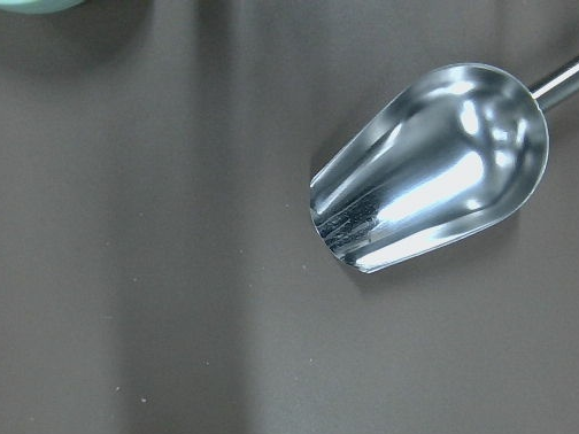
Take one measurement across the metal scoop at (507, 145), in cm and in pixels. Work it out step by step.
Actual span ≈ 8.5 cm
Edges: (467, 64), (531, 193)
Span in pixels = √((531 − 467)² + (193 − 64)²) = 144 px
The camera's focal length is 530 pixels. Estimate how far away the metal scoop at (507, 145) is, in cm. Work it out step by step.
Distance = focal length × actual span / span in pixels = 530 × 8.5 / 144 = 31.3 cm
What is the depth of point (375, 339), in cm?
36.0
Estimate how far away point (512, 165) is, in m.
0.32
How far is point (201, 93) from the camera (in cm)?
35.5
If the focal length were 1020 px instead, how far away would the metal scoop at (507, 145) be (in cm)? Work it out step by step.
Distance = focal length × actual span / span in pixels = 1020 × 8.5 / 144 = 60.2 cm
